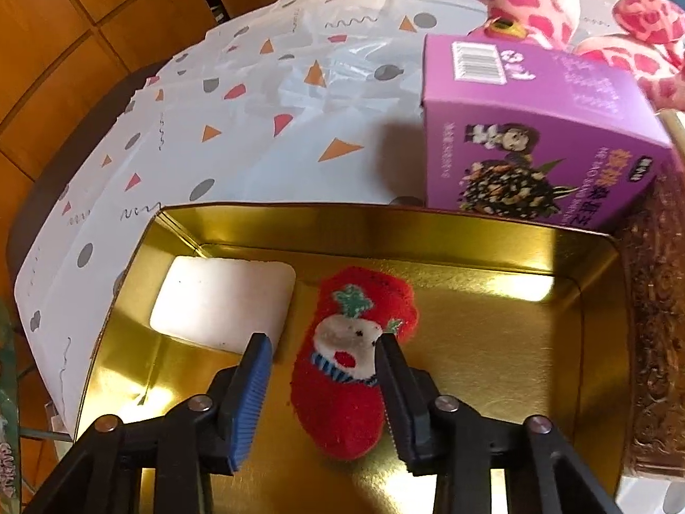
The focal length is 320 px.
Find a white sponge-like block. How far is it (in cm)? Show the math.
Pixel: (211, 302)
Edge pixels: (213, 348), (229, 258)
Span in pixels = √((229 − 213)² + (348 − 258)²) = 91 px
Physical span ≈ 5.7 cm
Depth = focal length × physical span / span in pixels = 320 × 5.7 / 91 = 20.0 cm
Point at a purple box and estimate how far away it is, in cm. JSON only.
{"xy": [535, 133], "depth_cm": 9.8}
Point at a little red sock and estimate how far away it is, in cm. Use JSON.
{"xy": [336, 397], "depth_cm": 13.5}
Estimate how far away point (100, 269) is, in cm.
27.7
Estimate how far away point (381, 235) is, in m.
0.17
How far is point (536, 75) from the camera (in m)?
0.10
